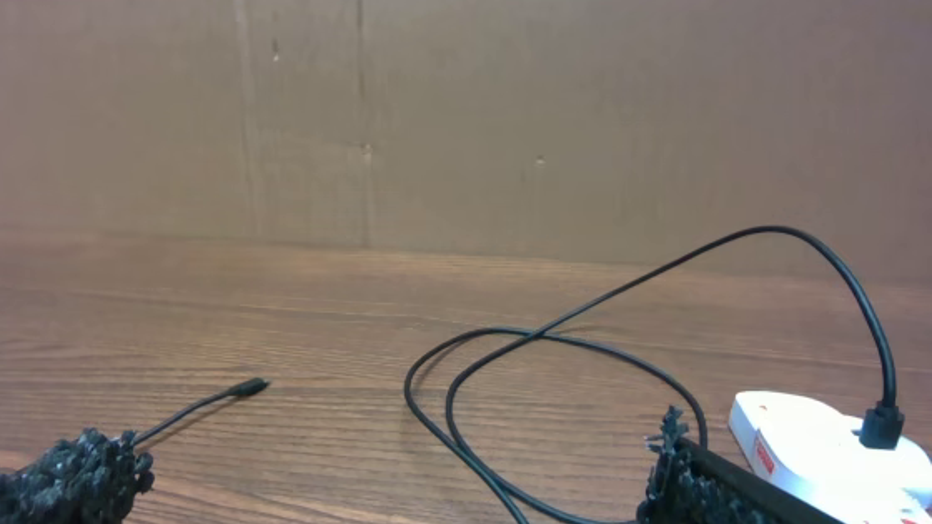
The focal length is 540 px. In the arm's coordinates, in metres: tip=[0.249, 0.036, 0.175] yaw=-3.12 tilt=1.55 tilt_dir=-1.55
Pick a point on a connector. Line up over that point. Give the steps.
Connector: pixel (882, 425)
Going straight down, the gripper lands: below the picture
Error right in the picture: about 0.234 m
Error up in the picture: about 0.134 m
Picture right, in the arm's axes = (cos(yaw), sin(yaw)) = (cos(-3.12), sin(-3.12)) = (-1.000, -0.022)
Picture up, in the arm's axes = (-sin(yaw), cos(yaw)) = (0.022, -1.000)
Move = error right * picture right + error up * picture up = 0.234 * (-1.000, -0.022) + 0.134 * (0.022, -1.000) = (-0.231, -0.139) m
Target = tip + move = (0.249, 0.036) + (-0.231, -0.139) = (0.018, -0.103) m
Length of the move = sqrt((-0.231)^2 + (-0.139)^2) = 0.270 m
Lined up to begin with (within 0.02 m)? 0.270 >= 0.02, so no
